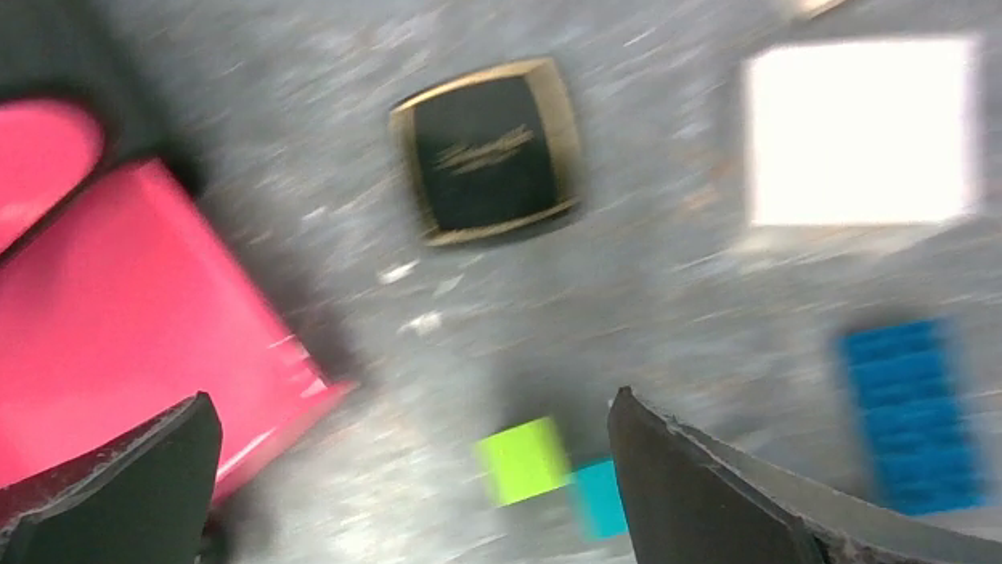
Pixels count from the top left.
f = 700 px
On screen, relative to the pink drawer at [87, 346], is the teal block at [599, 500] up or down? Answer: down
Horizontal direction for moving the green block at [527, 461] to the white cube at [864, 130]? (left/right) Answer: right
Tell me whether the white cube at [864, 130] needs to go down or up in the image to reach the pink drawer at [87, 346]. Answer: down
On screen, relative to the green block at [527, 461], is the pink drawer at [87, 346] up or down? Answer: up
